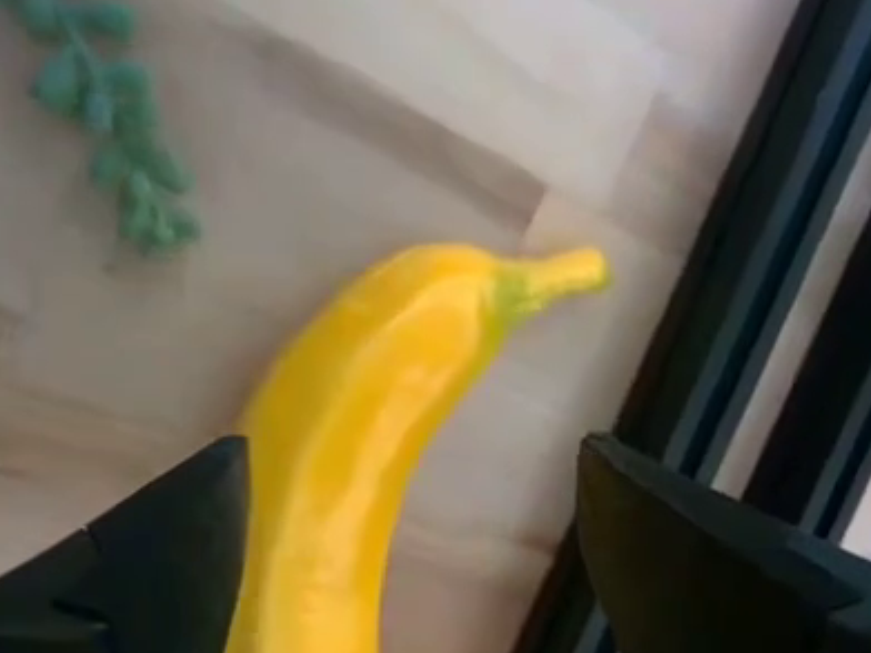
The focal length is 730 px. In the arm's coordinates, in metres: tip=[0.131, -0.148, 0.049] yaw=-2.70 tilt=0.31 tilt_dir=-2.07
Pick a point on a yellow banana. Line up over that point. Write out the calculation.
Yellow banana: pixel (373, 375)
Going straight down, the gripper lands at: (348, 398)
Error right in the picture ≈ 0.006 m
Error up in the picture ≈ 0.005 m
Picture right, in the arm's axes = (cos(yaw), sin(yaw)) = (cos(-2.70), sin(-2.70)) = (-0.904, -0.427)
Picture up, in the arm's axes = (-sin(yaw), cos(yaw)) = (0.427, -0.904)
Move = error right × picture right + error up × picture up = 0.006 × (-0.904, -0.427) + 0.005 × (0.427, -0.904) = (-0.003, -0.007) m
Goal = tip + move = (0.131, -0.148) + (-0.003, -0.007) = (0.128, -0.155) m
Length of the move = √((-0.003)² + (-0.007)²) = 0.008 m
Lined up before the move (within 0.02 m)? 0.008 < 0.02, so yes
